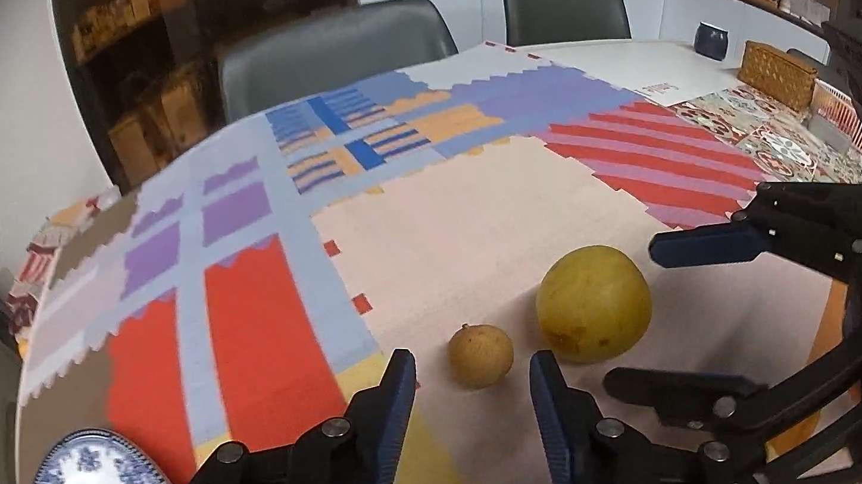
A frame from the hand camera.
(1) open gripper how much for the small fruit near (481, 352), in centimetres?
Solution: 2.5 cm
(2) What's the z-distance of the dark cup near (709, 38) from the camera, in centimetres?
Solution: 62.0 cm
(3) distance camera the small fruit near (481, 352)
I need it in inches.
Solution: 5.4 in
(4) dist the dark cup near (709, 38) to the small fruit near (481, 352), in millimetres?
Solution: 954 mm
